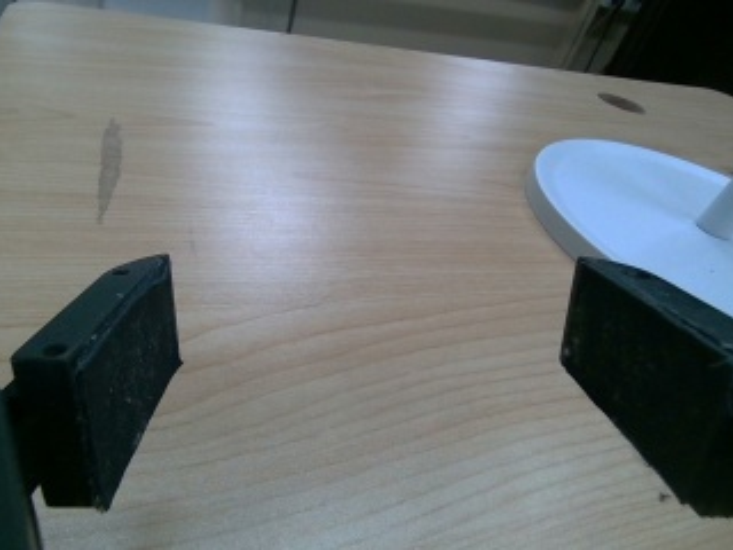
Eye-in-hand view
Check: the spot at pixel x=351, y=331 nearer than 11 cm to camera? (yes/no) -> no
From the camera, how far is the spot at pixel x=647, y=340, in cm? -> Roughly 8.5 cm from the viewpoint.
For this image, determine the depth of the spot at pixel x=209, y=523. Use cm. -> The depth is 11.7 cm.
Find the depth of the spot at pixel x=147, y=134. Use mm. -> Maybe 248 mm.
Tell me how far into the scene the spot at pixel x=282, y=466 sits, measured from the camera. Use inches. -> Roughly 5.3 in from the viewpoint.
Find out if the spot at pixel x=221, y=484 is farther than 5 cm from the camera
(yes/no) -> yes
